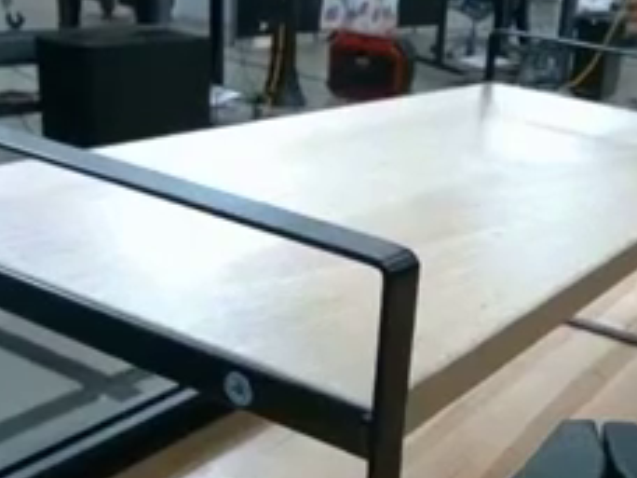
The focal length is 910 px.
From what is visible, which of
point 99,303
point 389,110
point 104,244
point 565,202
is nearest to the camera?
point 99,303

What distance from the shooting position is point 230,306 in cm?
22.5

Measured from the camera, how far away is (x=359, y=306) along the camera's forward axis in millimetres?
226

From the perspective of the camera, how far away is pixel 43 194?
11.79 inches

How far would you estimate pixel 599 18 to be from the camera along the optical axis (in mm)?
3366

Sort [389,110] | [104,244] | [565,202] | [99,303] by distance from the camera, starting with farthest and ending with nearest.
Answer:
[389,110] > [565,202] > [104,244] > [99,303]

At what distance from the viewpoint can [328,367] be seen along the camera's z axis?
0.643 feet

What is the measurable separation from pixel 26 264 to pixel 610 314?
437 mm

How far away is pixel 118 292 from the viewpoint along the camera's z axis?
0.230 metres

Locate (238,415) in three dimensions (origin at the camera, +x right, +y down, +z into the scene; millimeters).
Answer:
(-37, 86, 456)

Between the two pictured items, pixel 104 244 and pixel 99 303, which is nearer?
pixel 99 303

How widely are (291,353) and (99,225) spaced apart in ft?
0.314

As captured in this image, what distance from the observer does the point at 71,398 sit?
2.106 metres

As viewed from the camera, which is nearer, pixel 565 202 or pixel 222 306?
pixel 222 306

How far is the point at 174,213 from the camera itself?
0.286 meters

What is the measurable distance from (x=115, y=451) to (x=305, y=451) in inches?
3.18

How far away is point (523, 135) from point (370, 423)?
0.265 metres

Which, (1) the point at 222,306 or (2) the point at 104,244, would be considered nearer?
(1) the point at 222,306

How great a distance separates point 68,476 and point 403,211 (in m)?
0.193

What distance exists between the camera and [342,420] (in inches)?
7.15

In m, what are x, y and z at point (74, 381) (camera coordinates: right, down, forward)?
(-0.528, 0.323, 2.177)

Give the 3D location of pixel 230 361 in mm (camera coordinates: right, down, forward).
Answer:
(-18, 26, 199)

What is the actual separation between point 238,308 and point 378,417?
0.191 ft
